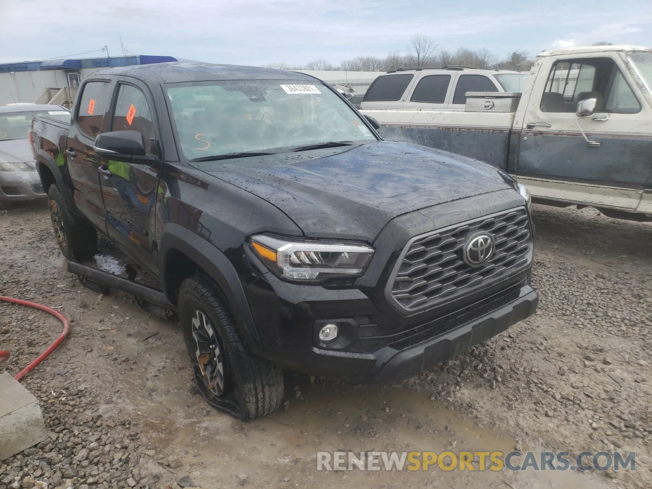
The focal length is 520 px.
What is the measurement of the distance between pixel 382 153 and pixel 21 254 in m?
4.82

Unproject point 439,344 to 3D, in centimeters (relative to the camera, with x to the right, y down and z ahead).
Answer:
(54, 48, 246)

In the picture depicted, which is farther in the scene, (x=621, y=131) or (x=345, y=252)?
(x=621, y=131)

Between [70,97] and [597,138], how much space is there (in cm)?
2278

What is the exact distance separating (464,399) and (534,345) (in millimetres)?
898

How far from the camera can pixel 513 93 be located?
6.00m

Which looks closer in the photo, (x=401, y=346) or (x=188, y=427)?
(x=401, y=346)

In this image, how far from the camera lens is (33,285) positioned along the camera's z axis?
16.6ft

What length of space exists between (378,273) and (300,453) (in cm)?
107

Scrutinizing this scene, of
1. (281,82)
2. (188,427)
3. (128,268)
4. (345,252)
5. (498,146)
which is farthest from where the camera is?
(498,146)

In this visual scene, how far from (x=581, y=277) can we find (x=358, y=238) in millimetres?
3373

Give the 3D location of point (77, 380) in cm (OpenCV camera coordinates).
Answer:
(-161, 88, 334)

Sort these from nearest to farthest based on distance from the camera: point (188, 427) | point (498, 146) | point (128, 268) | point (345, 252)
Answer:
point (345, 252)
point (188, 427)
point (128, 268)
point (498, 146)

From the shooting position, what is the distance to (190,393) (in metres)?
3.20

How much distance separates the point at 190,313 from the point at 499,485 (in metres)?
1.81

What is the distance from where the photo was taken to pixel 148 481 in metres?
2.47

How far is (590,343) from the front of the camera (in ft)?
11.9

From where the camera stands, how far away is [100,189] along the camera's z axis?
3922 millimetres

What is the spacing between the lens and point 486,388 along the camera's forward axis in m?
3.12

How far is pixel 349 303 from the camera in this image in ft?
7.50

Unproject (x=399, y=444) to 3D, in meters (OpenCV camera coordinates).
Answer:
(0.38, 1.04, 2.68)

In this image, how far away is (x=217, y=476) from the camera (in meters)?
2.51

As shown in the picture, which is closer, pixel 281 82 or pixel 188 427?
pixel 188 427
